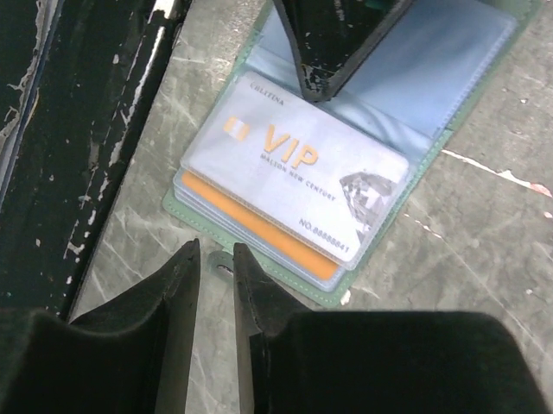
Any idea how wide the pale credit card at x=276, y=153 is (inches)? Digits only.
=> 2.2
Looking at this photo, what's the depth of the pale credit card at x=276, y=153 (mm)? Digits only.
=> 182
